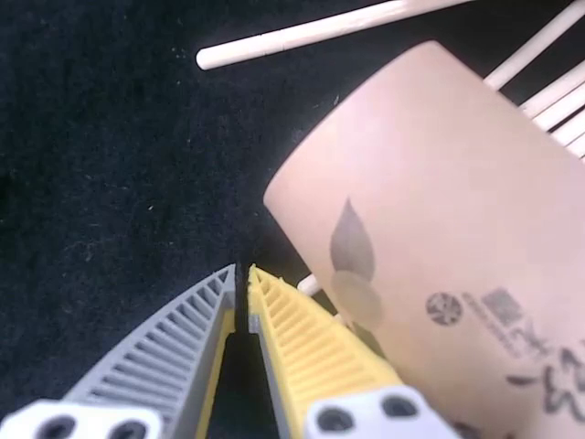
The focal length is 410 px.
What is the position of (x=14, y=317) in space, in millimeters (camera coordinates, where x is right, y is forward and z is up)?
(-82, 127, -32)

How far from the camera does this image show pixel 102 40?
0.130m

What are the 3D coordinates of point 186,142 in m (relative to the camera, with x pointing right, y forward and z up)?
(-0.030, 0.131, 0.023)

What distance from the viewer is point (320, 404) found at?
0.075 metres

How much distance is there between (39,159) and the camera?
5.06 inches

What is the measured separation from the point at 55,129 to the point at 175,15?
52 millimetres

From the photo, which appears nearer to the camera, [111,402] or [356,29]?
[111,402]

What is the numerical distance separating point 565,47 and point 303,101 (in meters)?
0.092

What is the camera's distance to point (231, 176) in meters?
0.132

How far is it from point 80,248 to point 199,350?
0.194 feet

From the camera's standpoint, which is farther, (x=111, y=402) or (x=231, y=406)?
(x=231, y=406)

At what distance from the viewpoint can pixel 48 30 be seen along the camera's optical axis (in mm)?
129

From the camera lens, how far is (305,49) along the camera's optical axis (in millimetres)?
134

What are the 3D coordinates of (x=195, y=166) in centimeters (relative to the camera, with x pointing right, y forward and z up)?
(-2.8, 13.2, 1.5)

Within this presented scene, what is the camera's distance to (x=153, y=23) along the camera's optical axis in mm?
131

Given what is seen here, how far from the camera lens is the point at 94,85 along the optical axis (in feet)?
0.426

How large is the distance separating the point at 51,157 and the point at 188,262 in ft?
0.173

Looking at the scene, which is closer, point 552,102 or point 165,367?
point 165,367

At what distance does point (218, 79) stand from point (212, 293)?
0.067m

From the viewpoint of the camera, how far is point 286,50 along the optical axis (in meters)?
0.134

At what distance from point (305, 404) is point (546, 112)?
122mm
